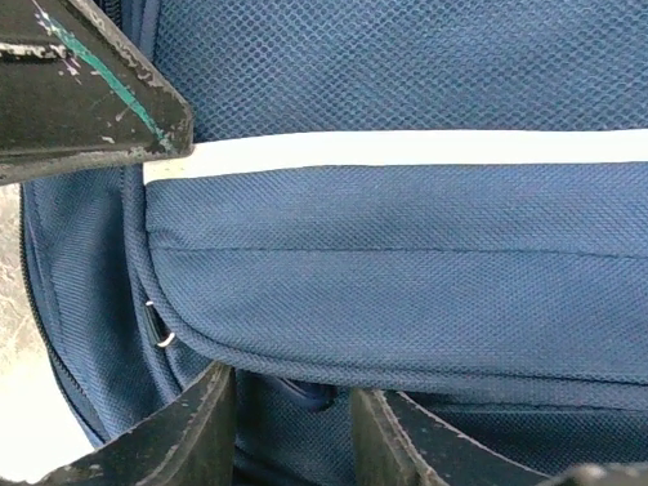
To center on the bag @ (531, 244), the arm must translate right.
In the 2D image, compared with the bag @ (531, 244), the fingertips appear lower.
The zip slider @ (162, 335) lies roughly 3.5 centimetres from the fingertips.
